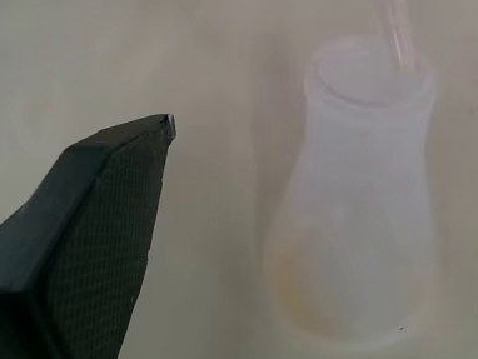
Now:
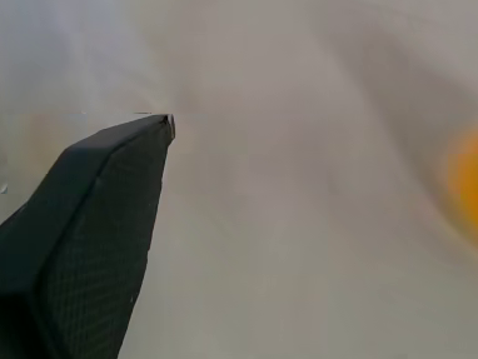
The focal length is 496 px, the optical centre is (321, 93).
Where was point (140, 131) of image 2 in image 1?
on the gripper
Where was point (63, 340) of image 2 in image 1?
on the gripper
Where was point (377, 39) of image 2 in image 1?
out of view
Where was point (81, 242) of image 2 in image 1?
on the gripper
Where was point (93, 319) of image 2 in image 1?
on the gripper
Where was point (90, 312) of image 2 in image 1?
on the gripper
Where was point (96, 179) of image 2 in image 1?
on the gripper
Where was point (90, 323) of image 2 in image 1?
on the gripper
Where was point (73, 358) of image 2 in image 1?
on the gripper
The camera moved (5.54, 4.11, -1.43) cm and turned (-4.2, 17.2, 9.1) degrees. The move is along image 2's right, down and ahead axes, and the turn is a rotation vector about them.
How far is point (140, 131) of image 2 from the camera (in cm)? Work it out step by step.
Same point in image 1: it moves with the camera, so can't triangulate
Depth by eye ≈ 8.4 cm
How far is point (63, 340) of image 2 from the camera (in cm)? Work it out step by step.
Same point in image 1: it moves with the camera, so can't triangulate
Depth by eye ≈ 5.9 cm
